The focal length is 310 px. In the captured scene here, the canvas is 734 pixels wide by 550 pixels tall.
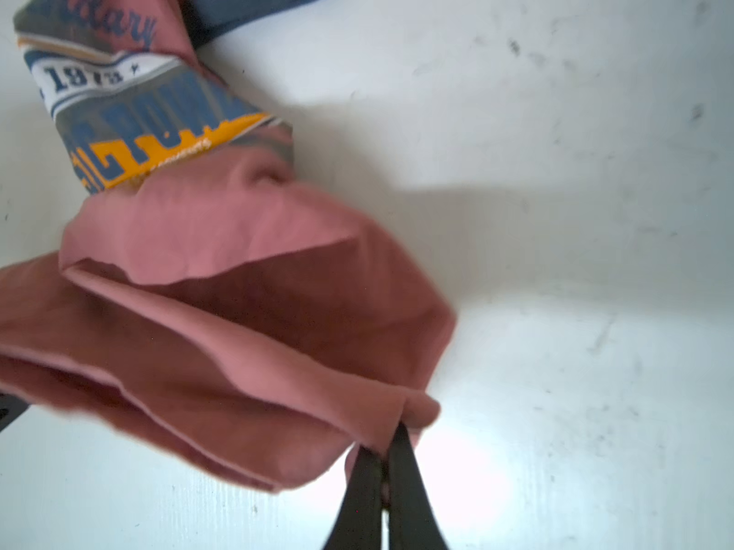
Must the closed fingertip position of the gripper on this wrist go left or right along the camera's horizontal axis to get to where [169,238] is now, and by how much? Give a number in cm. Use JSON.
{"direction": "left", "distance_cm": 10.3}

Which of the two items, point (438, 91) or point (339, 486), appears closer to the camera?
point (438, 91)

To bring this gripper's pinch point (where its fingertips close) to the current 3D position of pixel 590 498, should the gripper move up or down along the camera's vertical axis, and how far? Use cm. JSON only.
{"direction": "down", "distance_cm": 5.6}

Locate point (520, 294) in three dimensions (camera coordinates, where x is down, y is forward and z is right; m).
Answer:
(0.010, 0.160, 0.082)

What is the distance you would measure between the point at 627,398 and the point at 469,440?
0.080 m

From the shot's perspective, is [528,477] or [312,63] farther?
[312,63]

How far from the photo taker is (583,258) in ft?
0.493

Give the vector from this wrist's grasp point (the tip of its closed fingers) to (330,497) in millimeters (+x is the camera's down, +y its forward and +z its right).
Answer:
(82, 102, -26)

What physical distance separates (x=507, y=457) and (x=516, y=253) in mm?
102

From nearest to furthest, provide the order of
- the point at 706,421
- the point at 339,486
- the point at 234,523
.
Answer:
the point at 706,421 < the point at 339,486 < the point at 234,523

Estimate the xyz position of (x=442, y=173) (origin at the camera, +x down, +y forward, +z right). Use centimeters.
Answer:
(-5.5, 17.3, 4.4)

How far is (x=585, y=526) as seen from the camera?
15.0cm

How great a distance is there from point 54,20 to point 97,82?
0.144 ft

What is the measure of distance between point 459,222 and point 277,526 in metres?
0.218

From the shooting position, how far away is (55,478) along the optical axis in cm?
28.6

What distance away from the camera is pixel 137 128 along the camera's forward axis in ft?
0.575

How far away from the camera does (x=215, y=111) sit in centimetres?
17.4

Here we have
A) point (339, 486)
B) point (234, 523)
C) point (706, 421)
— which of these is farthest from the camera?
point (234, 523)

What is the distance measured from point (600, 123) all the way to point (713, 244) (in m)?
0.074

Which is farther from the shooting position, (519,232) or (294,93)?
(294,93)

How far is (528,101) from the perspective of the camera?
0.159 metres

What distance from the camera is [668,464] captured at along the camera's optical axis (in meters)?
0.139

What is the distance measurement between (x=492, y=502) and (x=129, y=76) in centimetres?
30.6

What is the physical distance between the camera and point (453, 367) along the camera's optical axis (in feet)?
0.565

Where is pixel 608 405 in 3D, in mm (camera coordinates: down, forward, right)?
(60, 147, 119)

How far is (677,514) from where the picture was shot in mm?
138

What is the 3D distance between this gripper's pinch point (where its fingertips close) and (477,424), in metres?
0.097
